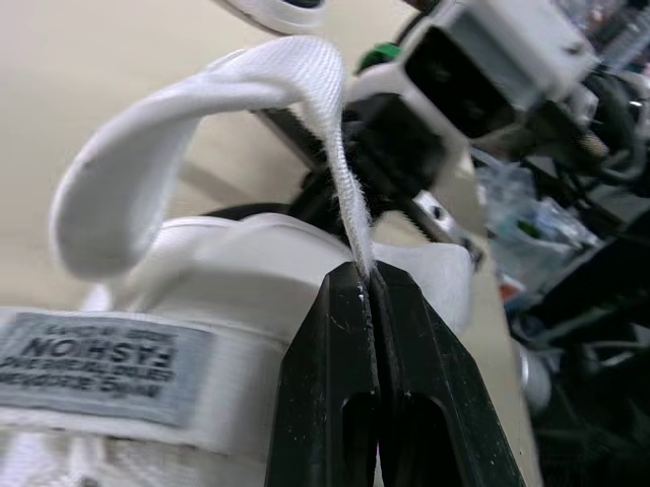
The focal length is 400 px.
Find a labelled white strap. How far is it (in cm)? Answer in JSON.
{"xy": [127, 375], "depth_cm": 6.9}
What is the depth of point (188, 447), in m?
0.069
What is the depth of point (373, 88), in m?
0.175
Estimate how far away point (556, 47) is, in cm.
11.5
